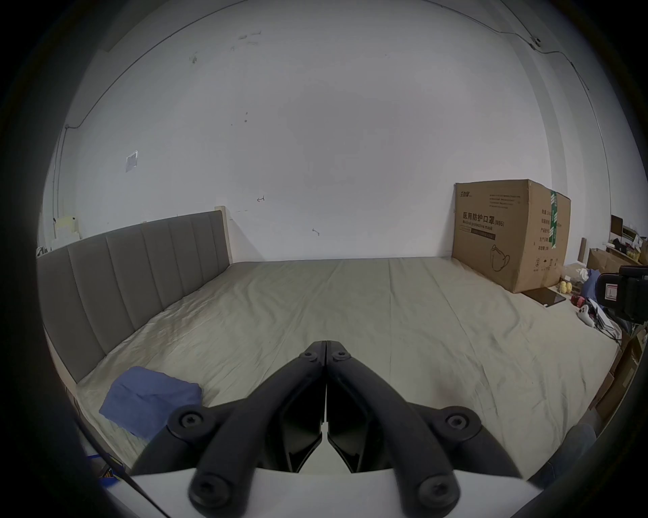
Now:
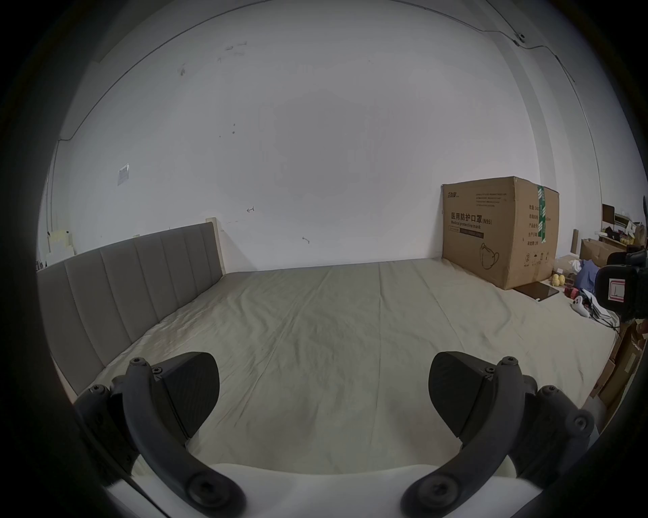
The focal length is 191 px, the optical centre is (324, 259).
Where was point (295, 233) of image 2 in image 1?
[305, 225]
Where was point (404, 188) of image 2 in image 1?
[417, 185]
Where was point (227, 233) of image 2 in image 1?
[236, 222]
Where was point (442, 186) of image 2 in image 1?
[455, 185]
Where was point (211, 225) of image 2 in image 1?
[219, 213]
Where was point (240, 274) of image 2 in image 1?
[247, 263]
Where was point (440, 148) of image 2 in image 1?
[455, 146]
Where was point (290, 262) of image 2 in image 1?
[299, 253]
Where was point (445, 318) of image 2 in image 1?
[455, 318]
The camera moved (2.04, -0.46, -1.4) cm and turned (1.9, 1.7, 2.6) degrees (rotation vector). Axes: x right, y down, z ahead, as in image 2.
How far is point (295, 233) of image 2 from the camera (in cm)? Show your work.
In image 1: (305, 225)
Lens distortion: small
Corrected for the turn = (305, 225) rotated by (-1.9, -1.7, -2.6) degrees = (298, 232)
Shift in x = 298 - 295 = 3 px, too small to triangulate
Depth ≈ 115.1 cm
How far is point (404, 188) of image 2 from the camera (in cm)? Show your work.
In image 1: (417, 185)
Lens distortion: too large to triangulate
Depth ≈ 107.0 cm
